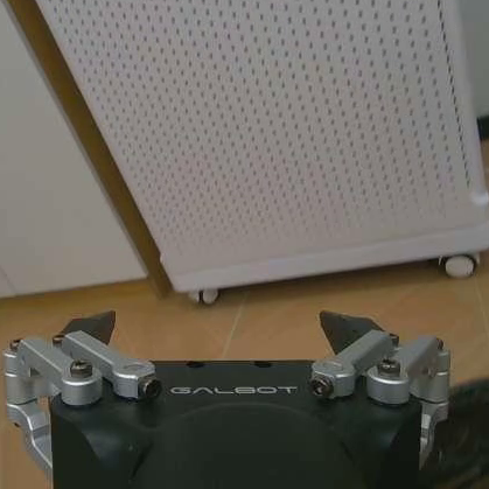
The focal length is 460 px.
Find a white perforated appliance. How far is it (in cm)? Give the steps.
Pixel: (270, 75)
Edge pixels: (94, 116), (465, 78)
Size in the image = √((465 - 94)² + (116 - 78)²) = 373 px
Real size ≈ 54.5 cm
Distance from the camera = focal length × real size / size in the image = 460 × 54.5 / 373 = 67.2 cm
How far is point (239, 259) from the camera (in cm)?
83.2
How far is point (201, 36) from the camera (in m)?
0.65
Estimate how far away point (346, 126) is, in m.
0.65
